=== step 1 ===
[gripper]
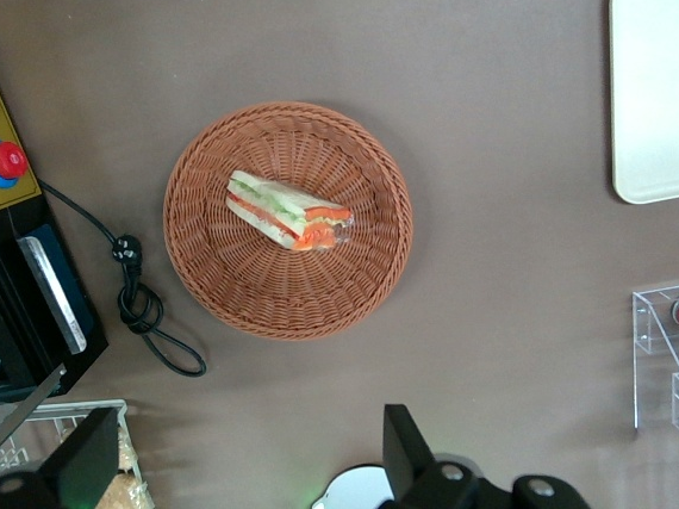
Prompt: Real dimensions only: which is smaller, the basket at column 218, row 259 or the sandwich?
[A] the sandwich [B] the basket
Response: A

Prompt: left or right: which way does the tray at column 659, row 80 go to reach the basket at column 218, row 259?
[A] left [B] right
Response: A

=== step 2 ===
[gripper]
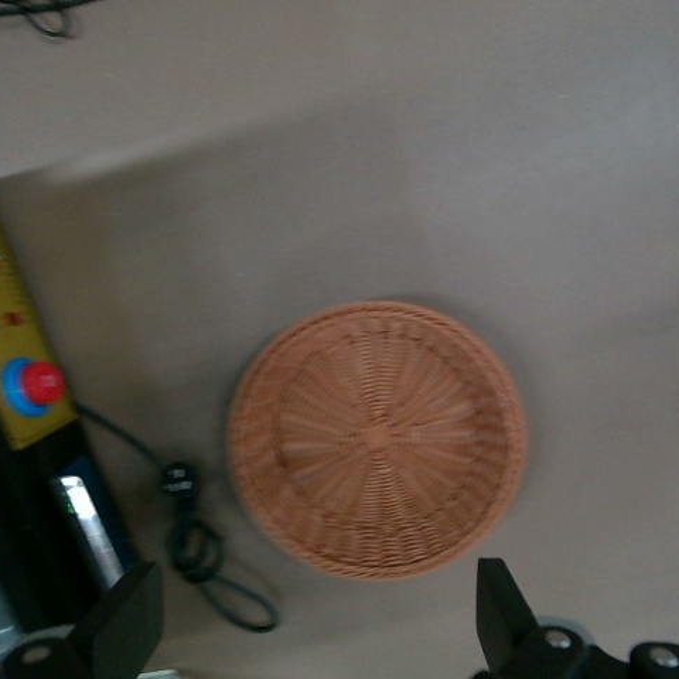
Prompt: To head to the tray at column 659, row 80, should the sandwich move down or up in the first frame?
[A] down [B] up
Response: B

